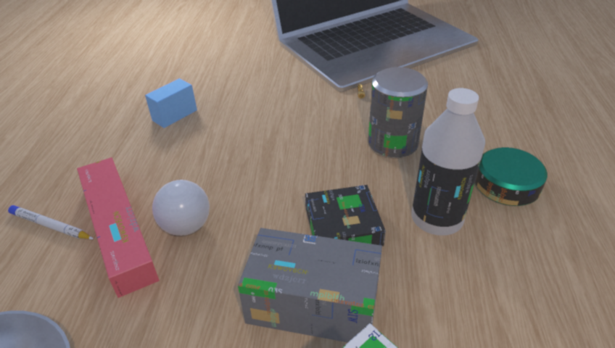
The depth of the box at (345,215) is 578 millimetres.
The depth of the can at (510,176) is 612 millimetres.
The depth of pixel (336,22) is 1019 millimetres.
The depth of pixel (500,188) is 608 millimetres.
The depth of pixel (332,17) is 1010 millimetres.
The depth of pixel (460,167) is 518 millimetres.
Measured point to point, the box at (345,215) and the can at (510,176) are 218 millimetres apart.
A straight line from pixel (228,341) to pixel (332,17) would be 728 millimetres long.
